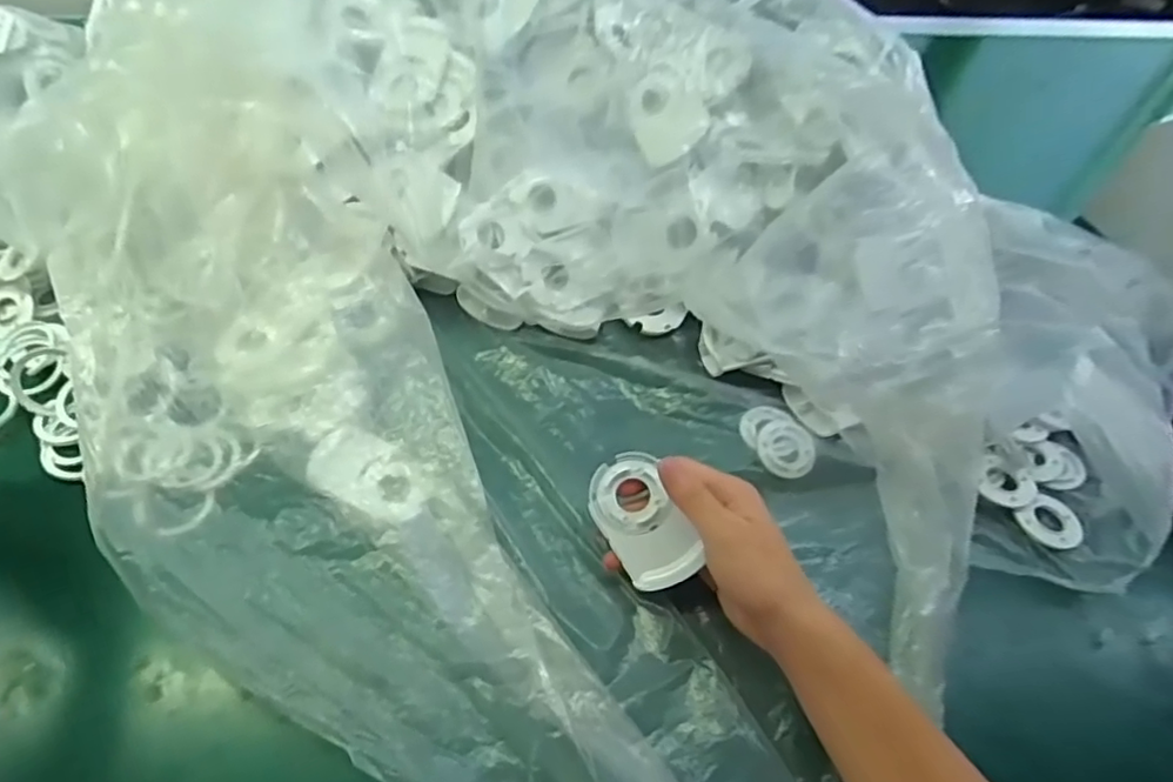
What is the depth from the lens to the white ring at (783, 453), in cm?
50.6
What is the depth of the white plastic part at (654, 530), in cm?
43.7
